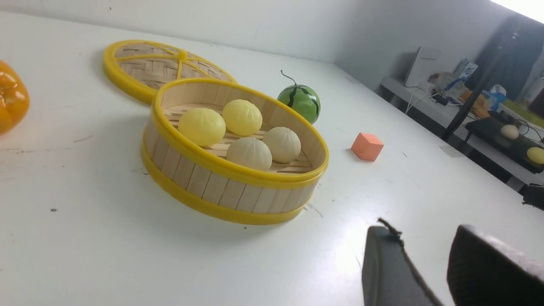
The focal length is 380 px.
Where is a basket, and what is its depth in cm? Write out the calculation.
Position in the image: (246, 196)
Edges: (149, 119), (315, 186)
Apparent span = √((315 − 149)² + (186 − 119)²) = 179 px
True span ≈ 19.9 cm
Depth = focal length × true span ÷ apparent span = 380 × 19.9 ÷ 179 = 42.2 cm
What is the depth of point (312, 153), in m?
0.522
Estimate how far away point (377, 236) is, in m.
0.105
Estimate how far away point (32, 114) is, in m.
0.427
